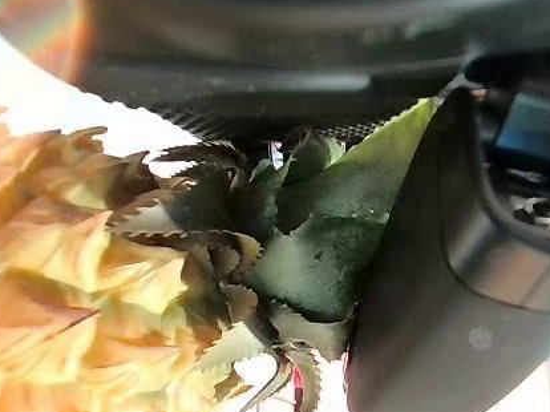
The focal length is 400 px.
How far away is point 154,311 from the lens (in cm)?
8.1

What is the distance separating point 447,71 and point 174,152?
2.92 inches

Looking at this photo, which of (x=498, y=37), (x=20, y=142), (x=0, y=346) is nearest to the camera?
(x=498, y=37)

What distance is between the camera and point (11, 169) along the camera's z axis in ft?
0.300

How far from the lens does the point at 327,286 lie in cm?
8.0

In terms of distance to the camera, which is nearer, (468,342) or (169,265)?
(468,342)

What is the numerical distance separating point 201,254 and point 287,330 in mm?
23

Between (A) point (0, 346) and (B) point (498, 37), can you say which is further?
(A) point (0, 346)

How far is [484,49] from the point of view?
5.0 cm

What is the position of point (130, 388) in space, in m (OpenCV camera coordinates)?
(-0.028, 0.036, 0.081)

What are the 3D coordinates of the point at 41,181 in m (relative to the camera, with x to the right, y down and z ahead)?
(-0.046, -0.004, 0.092)

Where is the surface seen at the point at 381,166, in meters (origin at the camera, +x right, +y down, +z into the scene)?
(0.020, -0.007, 0.077)

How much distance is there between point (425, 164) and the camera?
0.197ft

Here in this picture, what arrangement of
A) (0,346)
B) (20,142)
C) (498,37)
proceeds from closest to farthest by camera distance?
(498,37) < (0,346) < (20,142)

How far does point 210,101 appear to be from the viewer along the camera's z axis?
0.225 feet

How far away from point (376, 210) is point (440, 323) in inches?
1.00

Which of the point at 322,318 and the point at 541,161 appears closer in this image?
the point at 541,161

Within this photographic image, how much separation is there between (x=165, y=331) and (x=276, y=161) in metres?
0.041

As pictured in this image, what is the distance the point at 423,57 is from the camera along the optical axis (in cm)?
5.3

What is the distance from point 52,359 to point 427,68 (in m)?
0.078

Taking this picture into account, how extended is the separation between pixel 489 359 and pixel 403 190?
0.032 m

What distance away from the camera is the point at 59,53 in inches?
2.37

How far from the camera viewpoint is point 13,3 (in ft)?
0.180
